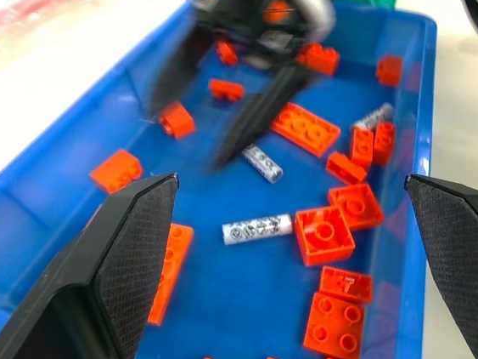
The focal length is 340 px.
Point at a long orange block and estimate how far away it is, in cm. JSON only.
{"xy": [180, 236], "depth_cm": 21.1}
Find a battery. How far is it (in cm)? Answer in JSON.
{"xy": [239, 232], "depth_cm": 22.1}
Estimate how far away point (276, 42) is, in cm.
19.1
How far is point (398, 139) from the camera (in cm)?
24.0
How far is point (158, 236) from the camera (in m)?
0.086
